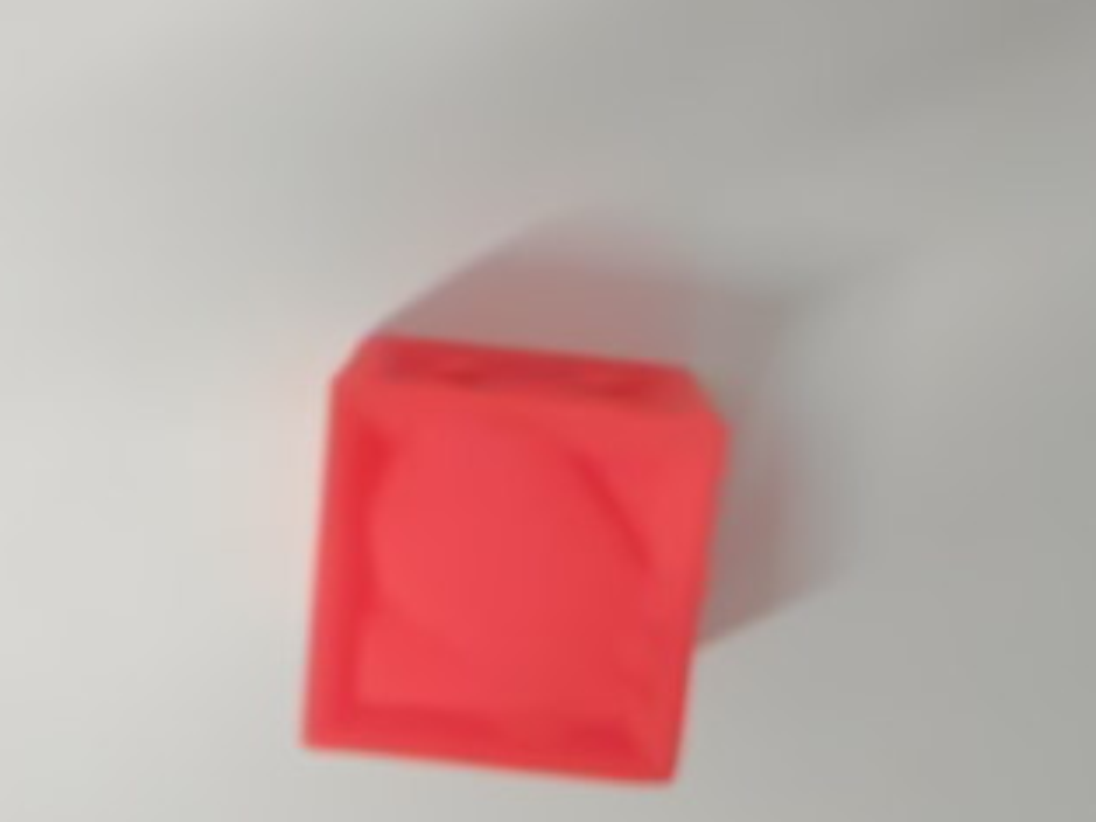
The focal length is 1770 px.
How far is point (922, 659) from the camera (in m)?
0.299
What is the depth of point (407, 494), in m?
0.242
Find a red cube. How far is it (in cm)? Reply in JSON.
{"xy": [516, 494], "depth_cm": 24.3}
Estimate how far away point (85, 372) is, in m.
0.285
